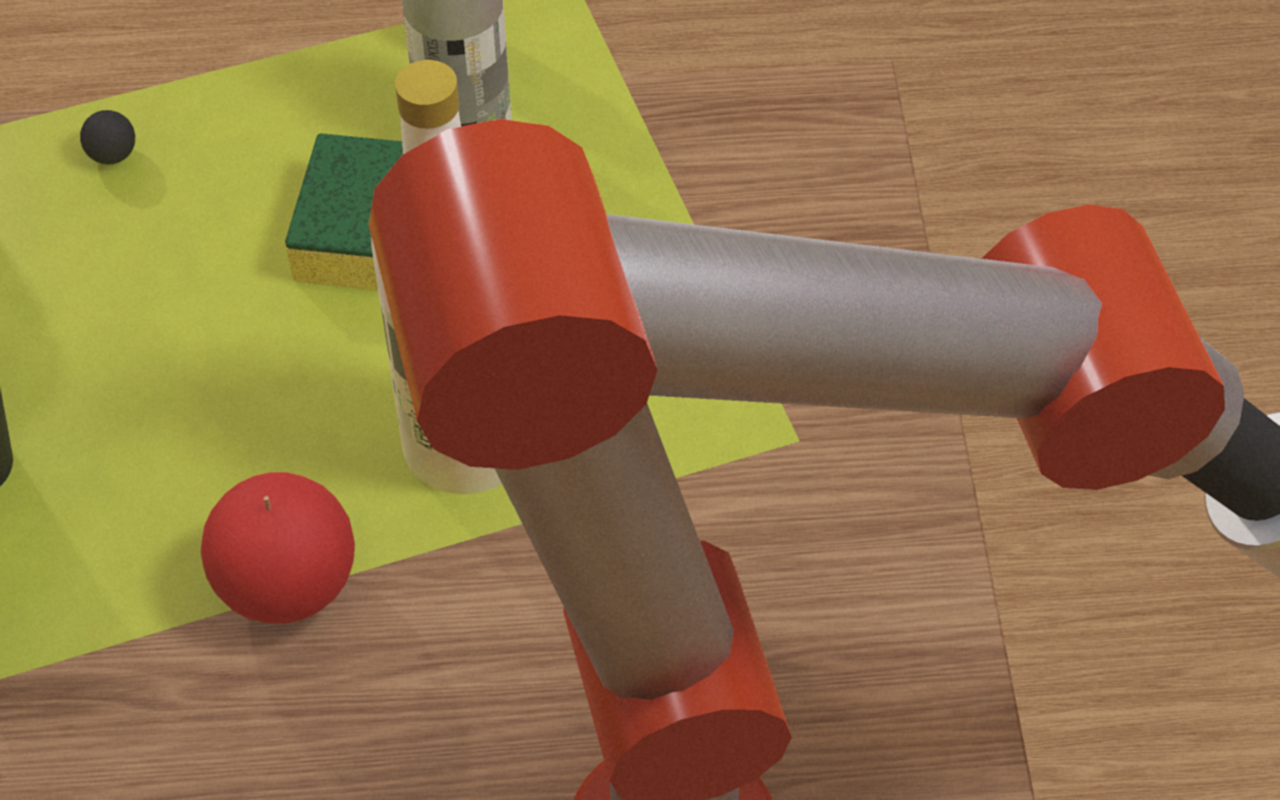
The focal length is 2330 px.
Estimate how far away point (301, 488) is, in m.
1.27
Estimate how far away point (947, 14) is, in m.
2.87
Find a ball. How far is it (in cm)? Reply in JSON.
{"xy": [107, 137], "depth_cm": 148.1}
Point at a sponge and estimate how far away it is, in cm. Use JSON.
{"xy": [338, 211], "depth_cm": 143.2}
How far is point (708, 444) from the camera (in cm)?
137.3
